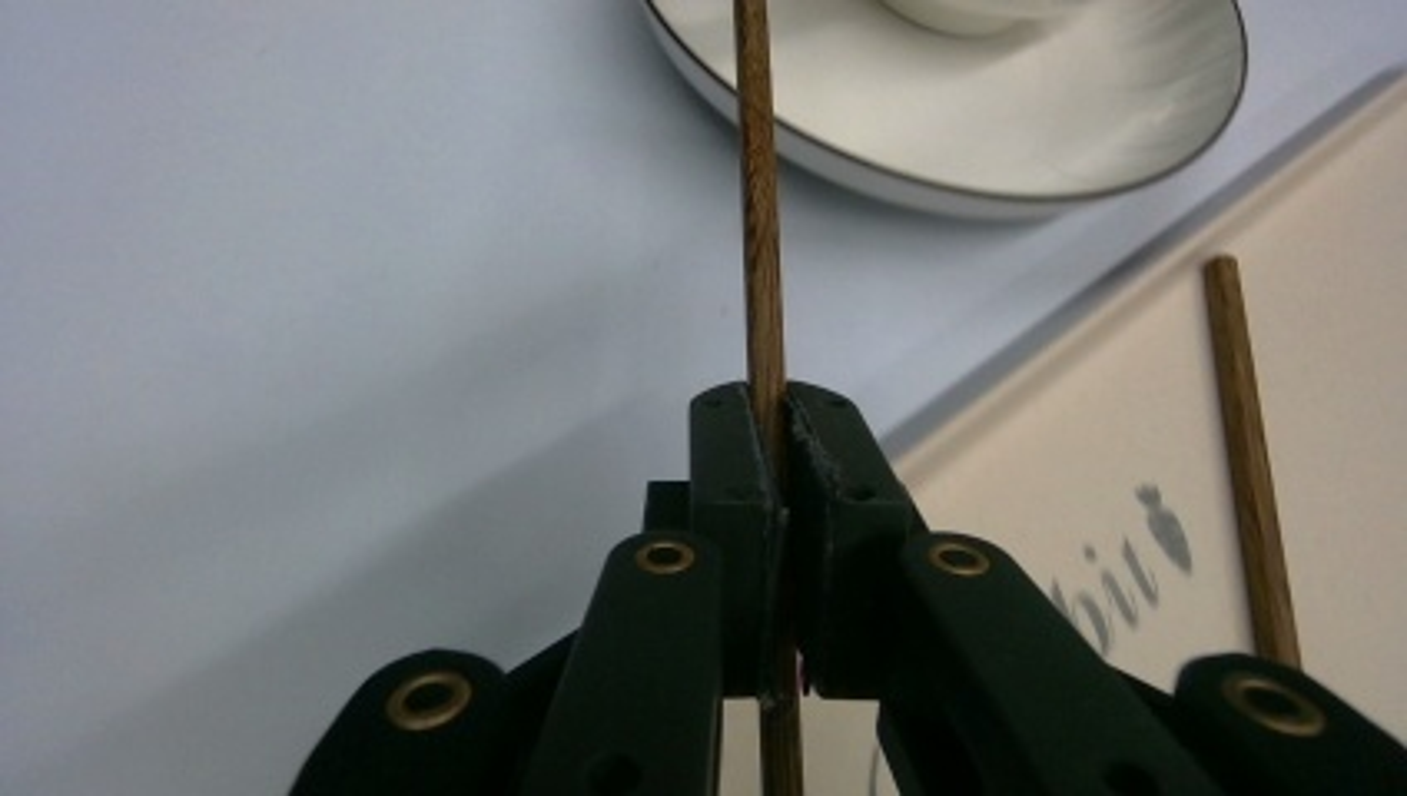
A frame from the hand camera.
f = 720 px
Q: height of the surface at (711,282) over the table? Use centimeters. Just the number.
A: 0.0
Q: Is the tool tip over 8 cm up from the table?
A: no
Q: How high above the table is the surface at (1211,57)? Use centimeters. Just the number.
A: 2.6
